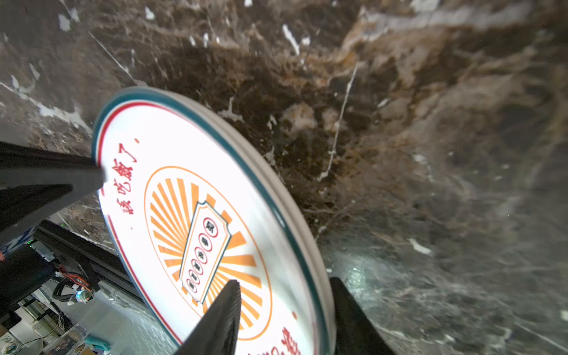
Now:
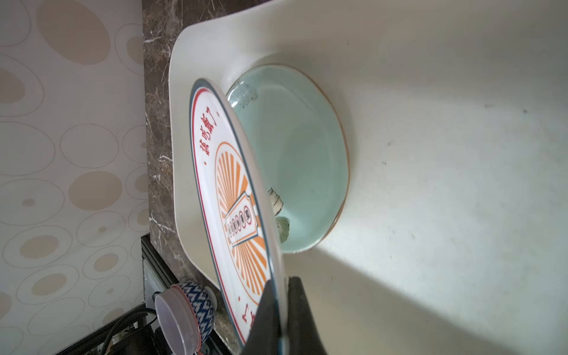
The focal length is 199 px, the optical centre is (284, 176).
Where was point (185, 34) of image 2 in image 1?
out of view
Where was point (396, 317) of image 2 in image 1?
out of view
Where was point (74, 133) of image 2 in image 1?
out of view
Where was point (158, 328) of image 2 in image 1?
out of view
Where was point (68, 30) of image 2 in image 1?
out of view
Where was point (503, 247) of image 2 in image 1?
out of view
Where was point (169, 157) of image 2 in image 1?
out of view
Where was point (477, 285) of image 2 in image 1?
out of view
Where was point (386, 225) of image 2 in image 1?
out of view
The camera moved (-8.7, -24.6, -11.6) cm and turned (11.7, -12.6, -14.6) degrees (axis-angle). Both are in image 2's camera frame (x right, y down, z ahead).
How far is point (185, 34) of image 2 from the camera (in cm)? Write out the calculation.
In image 1: out of view, so can't triangulate
Estimated depth ≈ 20.0 cm
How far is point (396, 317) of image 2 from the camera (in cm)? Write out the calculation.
In image 1: out of view, so can't triangulate
Estimated depth ≈ 18.2 cm
